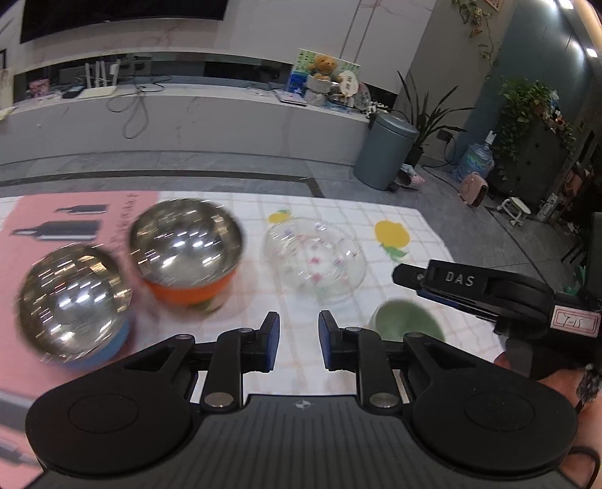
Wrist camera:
How far from pixel (313, 125) is the orange-walled steel bowl at (188, 250)?
a: 314 mm
b: 154 mm
c: 641 mm
d: 1305 mm
=> d
Which sits in front relative to the camera, the orange-walled steel bowl at (188, 250) or pixel (149, 203)?
a: pixel (149, 203)
b: the orange-walled steel bowl at (188, 250)
=> b
How far into the scene is pixel (143, 207), counting from the camera?
a: 97 mm
b: 241 mm
c: 153 mm
d: 380 mm
=> d
